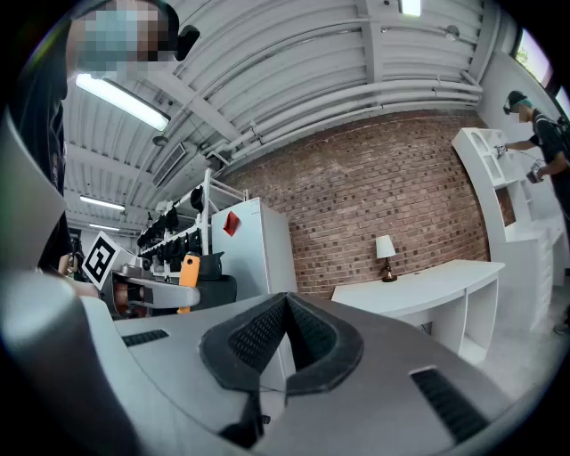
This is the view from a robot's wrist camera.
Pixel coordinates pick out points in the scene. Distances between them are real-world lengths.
Q1. distance between the spot at x=286, y=134 and the spot at x=348, y=203? Use a full sentence.
A1. The straight-line distance between the spot at x=286, y=134 and the spot at x=348, y=203 is 1.14 meters.

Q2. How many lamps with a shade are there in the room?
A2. One

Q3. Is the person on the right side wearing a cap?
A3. Yes, a dark cap

Q4. Let me check the distance from the point seen at x=189, y=270 to the spot at x=356, y=313. Reply in plain English.
A4. Straight-line distance, the point seen at x=189, y=270 to the spot at x=356, y=313: 0.22 meters.

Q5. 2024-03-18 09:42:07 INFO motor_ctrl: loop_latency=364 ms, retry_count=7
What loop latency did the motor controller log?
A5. The logged loop latency was 364 ms.

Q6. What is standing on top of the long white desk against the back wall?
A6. A small table lamp

